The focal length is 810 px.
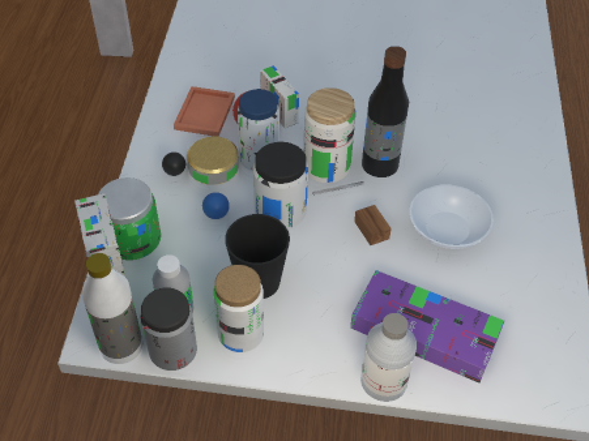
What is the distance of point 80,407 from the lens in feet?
6.506

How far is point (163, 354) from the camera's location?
1.064 m

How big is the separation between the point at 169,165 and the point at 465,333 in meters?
0.528

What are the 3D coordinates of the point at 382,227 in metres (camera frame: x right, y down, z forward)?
(0.129, 0.011, 1.239)

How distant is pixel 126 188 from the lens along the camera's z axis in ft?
3.875

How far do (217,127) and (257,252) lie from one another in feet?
0.969

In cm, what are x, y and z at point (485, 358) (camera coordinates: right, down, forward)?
(24.4, 17.8, 108.9)

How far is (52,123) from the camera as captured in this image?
8.638 ft

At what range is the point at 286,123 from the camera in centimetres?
140.2

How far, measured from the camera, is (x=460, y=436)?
1972mm

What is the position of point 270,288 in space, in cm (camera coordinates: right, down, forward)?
(-3.4, 9.8, 116.6)

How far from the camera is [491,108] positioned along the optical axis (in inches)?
56.88

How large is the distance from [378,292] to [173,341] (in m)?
0.298

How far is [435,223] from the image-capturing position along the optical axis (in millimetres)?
1274

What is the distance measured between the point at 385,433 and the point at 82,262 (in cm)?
95.0

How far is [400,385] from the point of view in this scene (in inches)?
41.69

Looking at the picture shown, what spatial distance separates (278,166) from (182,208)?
19.7cm

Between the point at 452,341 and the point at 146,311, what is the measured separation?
404mm
